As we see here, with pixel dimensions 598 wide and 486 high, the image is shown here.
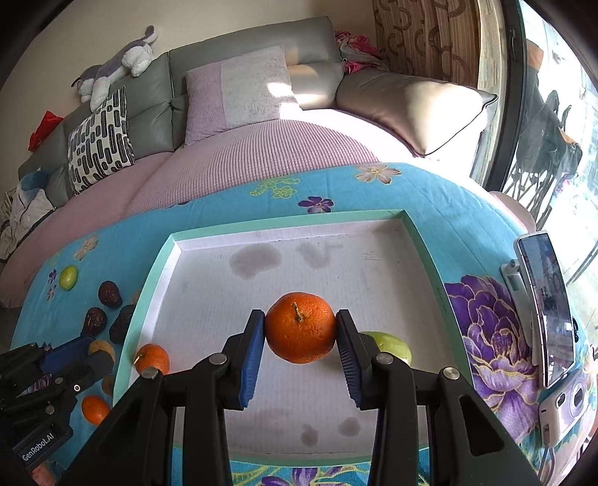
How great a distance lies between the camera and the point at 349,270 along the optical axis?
0.229 meters

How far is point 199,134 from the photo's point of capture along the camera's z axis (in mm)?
629

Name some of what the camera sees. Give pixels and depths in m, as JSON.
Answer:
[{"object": "green fruit", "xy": [392, 346], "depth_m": 0.137}, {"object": "orange", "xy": [300, 327], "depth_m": 0.105}]

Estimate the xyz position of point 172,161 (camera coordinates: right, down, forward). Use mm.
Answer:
(-370, -282, 561)

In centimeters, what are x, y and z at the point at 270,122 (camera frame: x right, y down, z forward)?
(-8.4, -41.4, 61.2)

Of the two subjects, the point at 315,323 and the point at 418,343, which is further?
the point at 418,343

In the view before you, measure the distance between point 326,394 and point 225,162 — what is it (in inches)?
18.61

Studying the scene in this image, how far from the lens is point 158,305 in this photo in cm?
22.4

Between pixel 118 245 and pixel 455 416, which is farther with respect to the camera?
pixel 118 245

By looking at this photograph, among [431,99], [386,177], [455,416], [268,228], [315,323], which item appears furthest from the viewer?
[431,99]

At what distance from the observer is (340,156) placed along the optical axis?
1.427 ft

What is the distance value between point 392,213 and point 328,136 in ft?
1.079

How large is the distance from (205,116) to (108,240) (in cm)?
50.8

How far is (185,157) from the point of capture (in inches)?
21.73

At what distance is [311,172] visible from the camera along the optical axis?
14.86 inches

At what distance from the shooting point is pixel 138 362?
15.1 cm

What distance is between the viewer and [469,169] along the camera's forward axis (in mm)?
458

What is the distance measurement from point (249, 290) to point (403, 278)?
0.158 m
